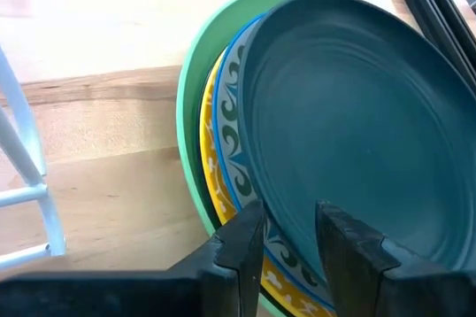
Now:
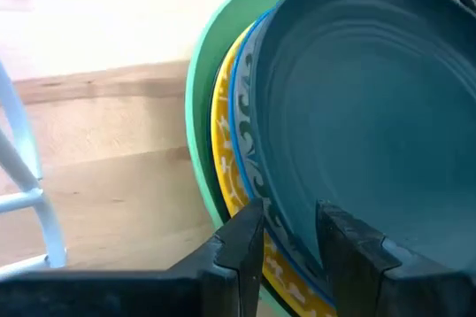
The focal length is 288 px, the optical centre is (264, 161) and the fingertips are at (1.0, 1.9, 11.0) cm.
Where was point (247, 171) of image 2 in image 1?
[228, 171]
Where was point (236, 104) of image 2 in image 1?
[219, 110]
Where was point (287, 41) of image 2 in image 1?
[270, 53]
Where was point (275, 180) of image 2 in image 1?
[263, 181]
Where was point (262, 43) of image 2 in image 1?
[248, 53]
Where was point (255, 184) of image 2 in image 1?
[236, 183]
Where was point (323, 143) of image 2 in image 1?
[301, 146]
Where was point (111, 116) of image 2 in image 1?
[107, 117]
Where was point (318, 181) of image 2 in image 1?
[295, 181]
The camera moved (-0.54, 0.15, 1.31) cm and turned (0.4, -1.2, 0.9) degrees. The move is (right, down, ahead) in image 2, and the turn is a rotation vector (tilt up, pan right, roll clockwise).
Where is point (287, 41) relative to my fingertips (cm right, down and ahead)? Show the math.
Match in image 1: (270, 53)
Lens distortion: small
Corrected for the turn = (270, 53) rotated by (-0.4, 1.2, -0.9) degrees = (274, 55)
Disparity in y = 55 − 41 = 14 px
Pixels from centre = 55 − 161 = -106 px
Depth = (focal length × move down − pixels from centre × move ahead) ÷ disparity = (288 × 0.15 − (-106) × 1.31) ÷ 14 = (43.2 − (-138.86)) ÷ 14 = 182.06 ÷ 14 = 13.0 cm
Right of the camera = (x − centre x) × depth ÷ focal length = (287 − 264) × 13.0 ÷ 288 = 1.0 cm
Down from the camera = (y − centre y) × depth ÷ focal length = (41 − 161) × 13.0 ÷ 288 = -5.4 cm
From the fingertips = (right, down, depth) − fingertips = (1.0, -5.4, 13.0) − (1.0, 1.9, 11.0) = (0.0, -7.3, 2.0) cm
Between the fingers? no
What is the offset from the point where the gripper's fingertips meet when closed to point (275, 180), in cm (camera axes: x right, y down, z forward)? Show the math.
Match in image 1: (263, 181)
Lens distortion: small
Corrected for the turn = (263, 181) rotated by (-0.4, 1.2, -0.9) degrees = (269, 183)
Disparity in x = 269 − 275 = -6 px, too small to triangulate
Depth ≈ 11.6 cm
Right of the camera = (x − centre x) × depth ÷ focal length = (275 − 264) × 11.6 ÷ 288 = 0.4 cm
Down from the camera = (y − centre y) × depth ÷ focal length = (180 − 161) × 11.6 ÷ 288 = 0.8 cm
From the fingertips = (right, down, depth) − fingertips = (0.4, 0.8, 11.6) − (1.0, 1.9, 11.0) = (-0.6, -1.1, 0.6) cm
Between the fingers? maybe
